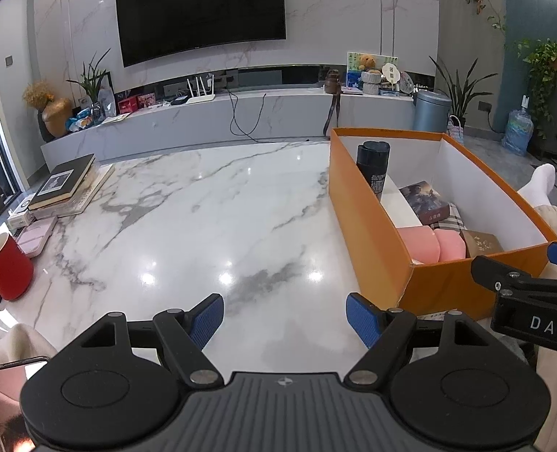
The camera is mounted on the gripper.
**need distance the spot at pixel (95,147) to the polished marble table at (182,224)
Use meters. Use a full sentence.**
Between the spot at pixel (95,147) and the polished marble table at (182,224), the distance is 2.015 meters.

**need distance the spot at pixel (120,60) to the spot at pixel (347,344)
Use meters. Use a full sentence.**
As the crow flies, the spot at pixel (120,60) to the spot at pixel (347,344) is 2.318 meters.

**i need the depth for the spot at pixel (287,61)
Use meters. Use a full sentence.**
Measured from the camera, the spot at pixel (287,61) is 1.680 meters away.

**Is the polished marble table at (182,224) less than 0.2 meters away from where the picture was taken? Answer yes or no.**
No

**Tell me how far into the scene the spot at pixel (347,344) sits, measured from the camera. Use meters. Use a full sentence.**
The spot at pixel (347,344) appears at a camera distance of 0.247 meters.

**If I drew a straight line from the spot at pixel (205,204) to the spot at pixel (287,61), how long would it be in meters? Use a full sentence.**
Taking depth into account, the spot at pixel (205,204) and the spot at pixel (287,61) are 1.684 meters apart.

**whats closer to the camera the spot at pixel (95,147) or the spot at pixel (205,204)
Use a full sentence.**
Of the spot at pixel (95,147) and the spot at pixel (205,204), the camera is closer to the spot at pixel (205,204).

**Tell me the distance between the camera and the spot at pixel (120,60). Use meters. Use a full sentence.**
Along the camera's viewing axis, the spot at pixel (120,60) is 1.548 meters out.

